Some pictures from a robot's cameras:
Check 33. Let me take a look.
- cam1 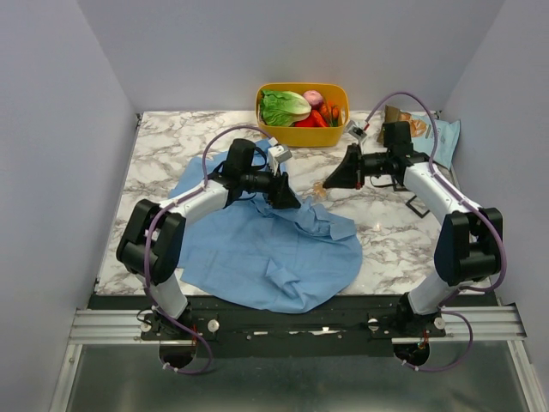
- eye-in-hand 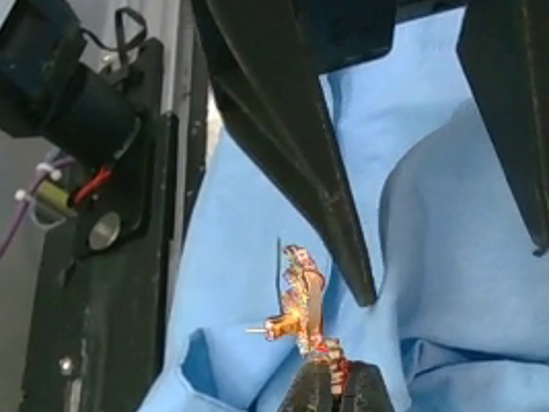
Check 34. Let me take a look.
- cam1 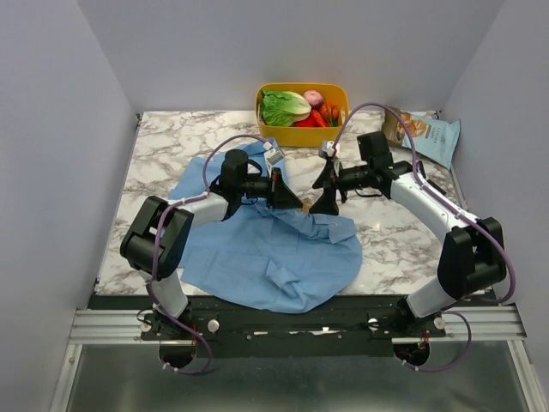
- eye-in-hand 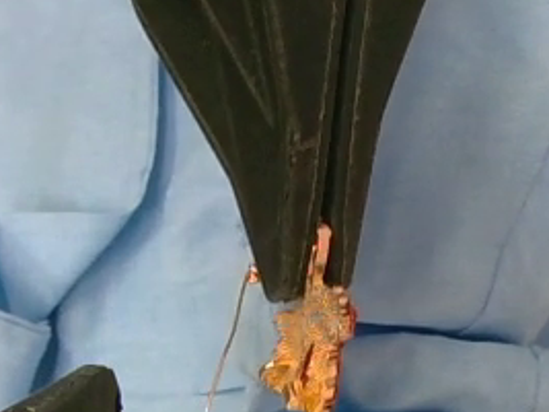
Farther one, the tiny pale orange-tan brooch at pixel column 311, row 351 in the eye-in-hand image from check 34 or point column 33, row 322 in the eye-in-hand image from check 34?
Point column 33, row 322 in the eye-in-hand image from check 34
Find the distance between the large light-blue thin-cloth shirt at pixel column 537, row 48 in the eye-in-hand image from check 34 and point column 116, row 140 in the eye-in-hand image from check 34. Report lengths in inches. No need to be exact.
8 inches
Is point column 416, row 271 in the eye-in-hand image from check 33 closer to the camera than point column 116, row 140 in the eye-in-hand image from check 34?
Yes
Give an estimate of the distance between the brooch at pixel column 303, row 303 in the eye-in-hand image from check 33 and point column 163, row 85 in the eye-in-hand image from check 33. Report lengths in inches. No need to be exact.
21 inches
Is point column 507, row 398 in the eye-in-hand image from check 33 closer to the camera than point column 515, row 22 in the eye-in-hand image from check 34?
No
